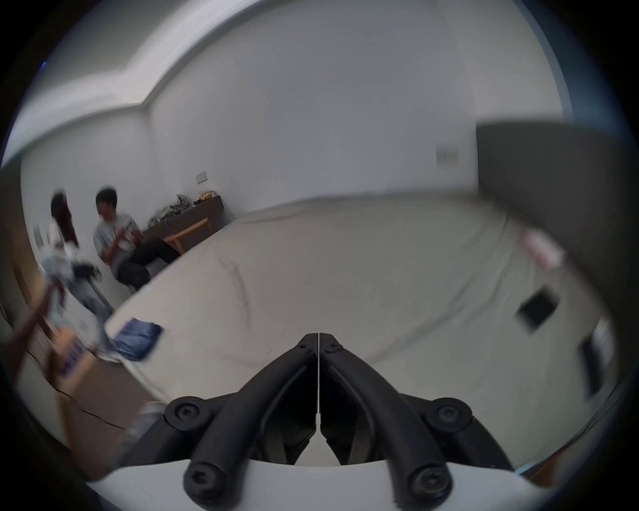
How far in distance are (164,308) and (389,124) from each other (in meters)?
1.60

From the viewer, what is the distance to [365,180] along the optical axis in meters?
1.27

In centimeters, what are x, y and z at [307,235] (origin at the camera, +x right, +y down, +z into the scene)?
(-5.6, -9.5, 86.3)

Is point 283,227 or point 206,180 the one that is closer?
point 283,227

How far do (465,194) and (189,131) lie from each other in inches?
97.35

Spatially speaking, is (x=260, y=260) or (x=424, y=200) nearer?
(x=260, y=260)

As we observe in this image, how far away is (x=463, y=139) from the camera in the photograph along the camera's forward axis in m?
0.89

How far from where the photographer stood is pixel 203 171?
1568mm

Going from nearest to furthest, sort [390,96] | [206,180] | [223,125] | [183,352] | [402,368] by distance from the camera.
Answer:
[402,368] → [183,352] → [390,96] → [223,125] → [206,180]

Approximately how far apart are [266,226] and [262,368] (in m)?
0.94

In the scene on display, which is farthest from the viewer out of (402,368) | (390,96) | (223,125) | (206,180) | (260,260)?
(206,180)

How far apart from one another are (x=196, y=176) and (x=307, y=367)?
2.20 m

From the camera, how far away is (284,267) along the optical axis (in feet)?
2.16

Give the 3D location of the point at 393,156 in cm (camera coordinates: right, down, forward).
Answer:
(51.0, -69.0, 112.6)

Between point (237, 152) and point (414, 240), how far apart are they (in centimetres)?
155.6

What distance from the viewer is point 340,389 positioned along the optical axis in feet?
0.22

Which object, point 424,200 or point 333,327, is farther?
point 424,200

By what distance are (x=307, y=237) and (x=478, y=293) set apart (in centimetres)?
68.9

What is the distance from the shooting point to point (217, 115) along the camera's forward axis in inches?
48.19

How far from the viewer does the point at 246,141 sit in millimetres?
1319

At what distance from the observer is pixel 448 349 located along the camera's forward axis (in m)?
0.28

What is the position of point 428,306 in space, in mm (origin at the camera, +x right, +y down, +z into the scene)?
(250, 116, 378)

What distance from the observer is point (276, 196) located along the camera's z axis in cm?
153.0
